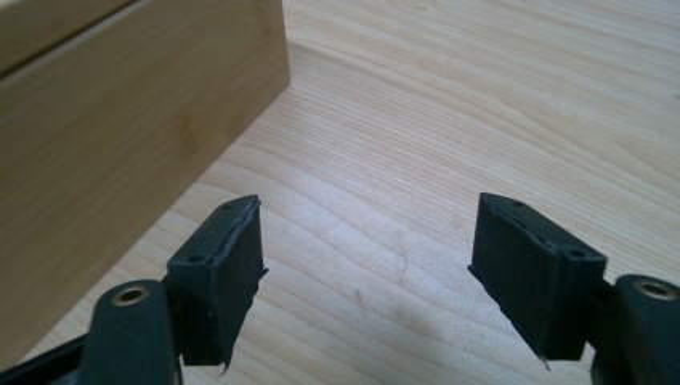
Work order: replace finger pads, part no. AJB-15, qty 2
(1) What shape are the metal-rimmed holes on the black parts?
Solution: They are round.
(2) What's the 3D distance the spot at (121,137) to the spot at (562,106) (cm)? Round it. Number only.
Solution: 21
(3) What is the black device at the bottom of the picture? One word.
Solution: Gripper
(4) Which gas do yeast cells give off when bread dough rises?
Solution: Carbon dioxide
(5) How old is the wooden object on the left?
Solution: Can't tell from the photo.
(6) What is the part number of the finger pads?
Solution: AJB-15
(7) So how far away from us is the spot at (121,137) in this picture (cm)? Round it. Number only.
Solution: 11
